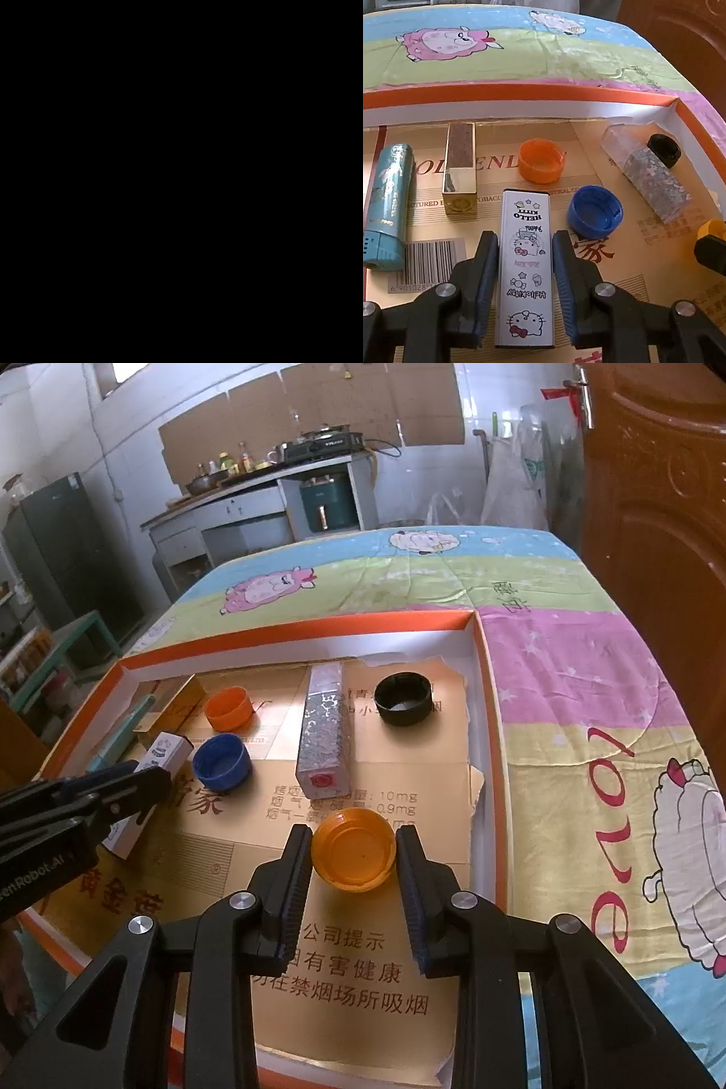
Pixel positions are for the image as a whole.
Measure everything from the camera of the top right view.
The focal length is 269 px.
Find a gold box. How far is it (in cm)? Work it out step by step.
Location: (460, 174)
Edges: (444, 168), (476, 168)
Size in the image = 476 − 444 = 32 px
Actual size ≈ 1.7 cm
Distance from the camera = focal length × actual size ÷ size in the image = 269 × 1.7 ÷ 32 = 14.3 cm
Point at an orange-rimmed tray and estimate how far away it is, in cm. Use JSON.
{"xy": [503, 91], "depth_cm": 18.4}
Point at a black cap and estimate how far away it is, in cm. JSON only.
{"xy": [663, 148], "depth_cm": 19.8}
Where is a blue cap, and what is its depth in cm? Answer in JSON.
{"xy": [595, 211], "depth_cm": 14.9}
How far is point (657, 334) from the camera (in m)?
0.06
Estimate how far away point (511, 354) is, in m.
0.10
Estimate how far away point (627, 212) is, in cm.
16.1
